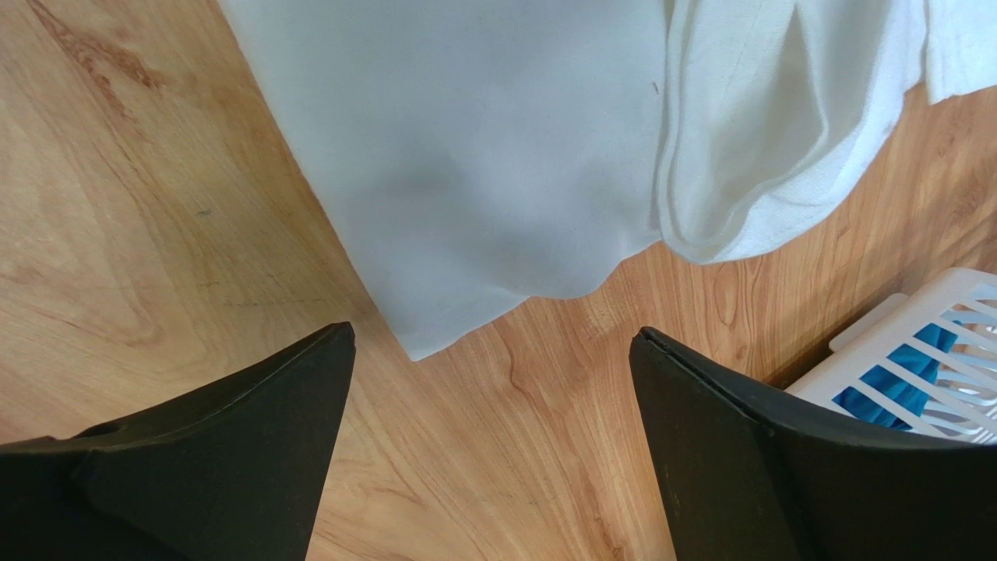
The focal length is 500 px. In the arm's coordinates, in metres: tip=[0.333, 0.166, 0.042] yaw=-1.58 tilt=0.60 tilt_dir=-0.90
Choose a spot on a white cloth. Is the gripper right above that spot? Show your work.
White cloth: pixel (527, 137)
Going straight down, the gripper lands at: (476, 321)
Error right in the image ~ 0.009 m
Error up in the image ~ 0.058 m
Image right, in the arm's axes = (cos(yaw), sin(yaw)) = (cos(-1.58), sin(-1.58)) = (-0.009, -1.000)
Image up, in the arm's axes = (-sin(yaw), cos(yaw)) = (1.000, -0.009)
Move = error right * image right + error up * image up = 0.009 * (-0.009, -1.000) + 0.058 * (1.000, -0.009) = (0.058, -0.010) m
Target = tip + move = (0.333, 0.166) + (0.058, -0.010) = (0.391, 0.156) m
Length of the move = sqrt(0.058**2 + (-0.010)**2) = 0.059 m
Lined up (within 0.02 m)? 0.059 >= 0.02, so no
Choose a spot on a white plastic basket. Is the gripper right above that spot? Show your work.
White plastic basket: pixel (950, 308)
Going straight down, the gripper lands at: (476, 321)
Error right in the image ~ 0.285 m
Error up in the image ~ -0.069 m, after correcting for the viewing angle (in raw pixels, the point is above the landing spot)
Image right, in the arm's axes = (cos(yaw), sin(yaw)) = (cos(-1.58), sin(-1.58)) = (-0.009, -1.000)
Image up, in the arm's axes = (-sin(yaw), cos(yaw)) = (1.000, -0.009)
Move = error right * image right + error up * image up = 0.285 * (-0.009, -1.000) + (-0.069) * (1.000, -0.009) = (-0.072, -0.284) m
Target = tip + move = (0.333, 0.166) + (-0.072, -0.284) = (0.261, -0.118) m
Length of the move = sqrt((-0.072)**2 + (-0.284)**2) = 0.293 m
Lined up (within 0.02 m)? 0.293 >= 0.02, so no
